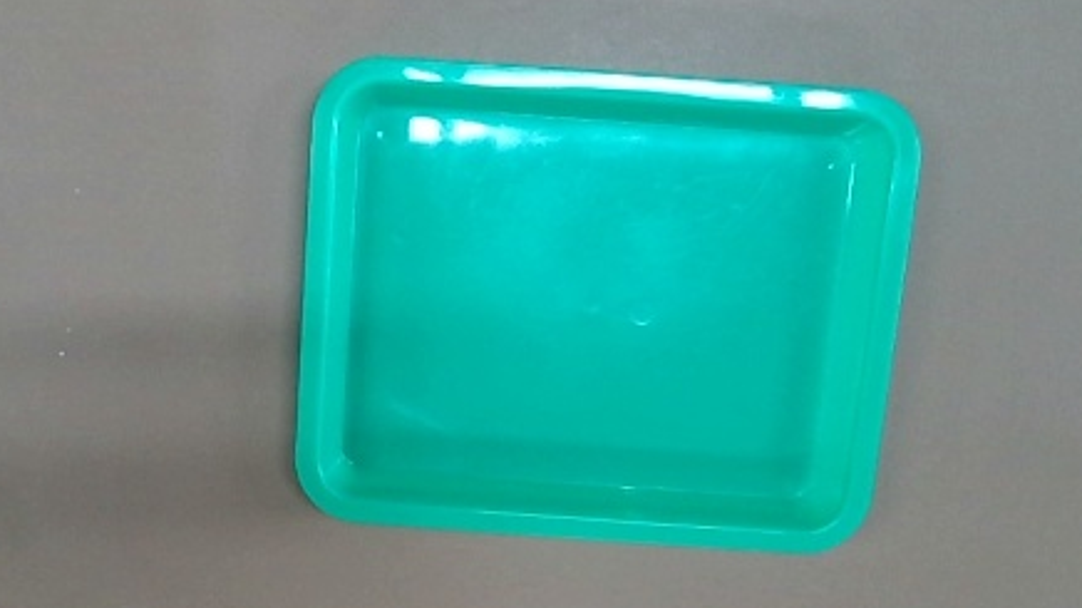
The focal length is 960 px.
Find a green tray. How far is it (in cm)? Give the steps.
Location: (606, 296)
Endpoints: (307, 286), (894, 325)
Size in pixels = sqrt((894 - 307)**2 + (325 - 286)**2) = 588 px
True size ~ 32.8 cm
Depth = focal length * true size / size in pixels = 960 * 32.8 / 588 = 53.6 cm
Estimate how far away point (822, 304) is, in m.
0.557
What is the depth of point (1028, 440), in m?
0.565
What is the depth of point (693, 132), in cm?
54.4
